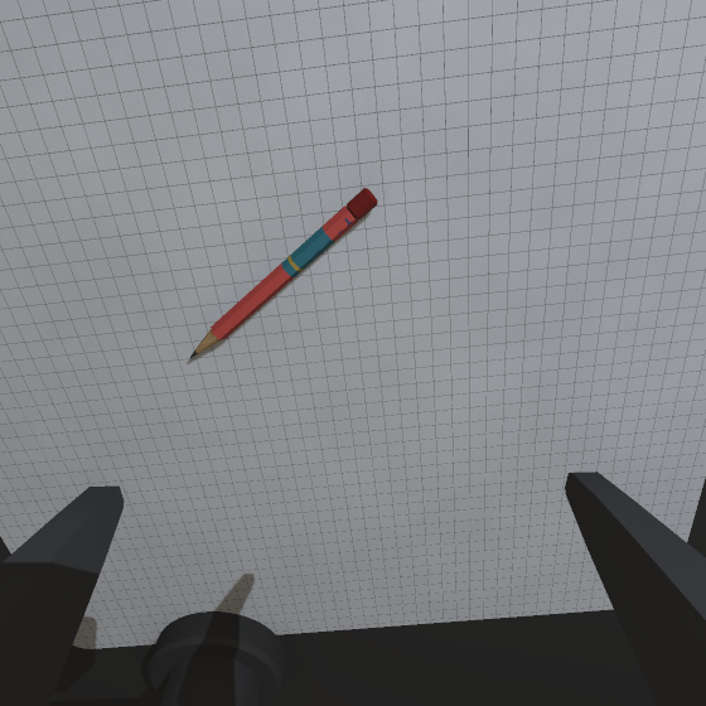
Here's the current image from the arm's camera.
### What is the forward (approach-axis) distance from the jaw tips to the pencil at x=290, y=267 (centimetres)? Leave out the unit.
12.6

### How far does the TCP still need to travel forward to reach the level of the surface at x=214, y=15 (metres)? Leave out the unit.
0.137

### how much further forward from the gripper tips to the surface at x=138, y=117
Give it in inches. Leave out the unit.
5.4

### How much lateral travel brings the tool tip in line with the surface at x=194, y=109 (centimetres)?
left by 5.6

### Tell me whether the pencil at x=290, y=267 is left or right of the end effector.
left

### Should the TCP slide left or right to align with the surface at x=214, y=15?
left

